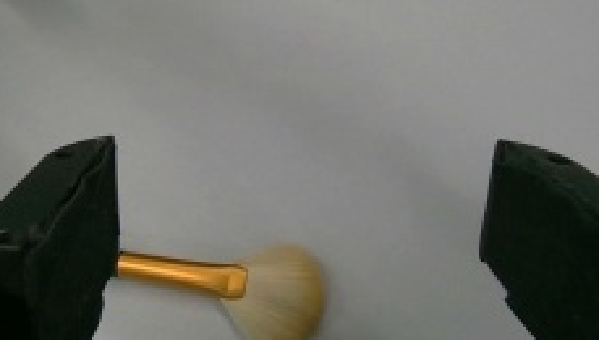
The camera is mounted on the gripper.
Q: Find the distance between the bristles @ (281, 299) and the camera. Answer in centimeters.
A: Around 15.1 cm.
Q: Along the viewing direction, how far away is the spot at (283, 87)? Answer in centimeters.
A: Its depth is about 19.1 cm.
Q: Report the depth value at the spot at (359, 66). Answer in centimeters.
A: Estimated at 19.4 cm.
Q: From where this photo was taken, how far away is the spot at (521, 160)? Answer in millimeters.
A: Estimated at 92 mm.
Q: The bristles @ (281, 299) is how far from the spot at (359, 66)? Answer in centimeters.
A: 8.5 cm
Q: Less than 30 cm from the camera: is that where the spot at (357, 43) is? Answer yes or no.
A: Yes
